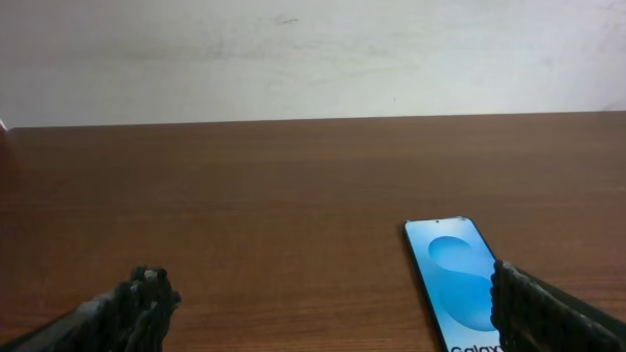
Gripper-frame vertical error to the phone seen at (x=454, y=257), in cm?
15.0 down
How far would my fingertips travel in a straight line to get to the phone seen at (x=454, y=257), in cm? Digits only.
26.1
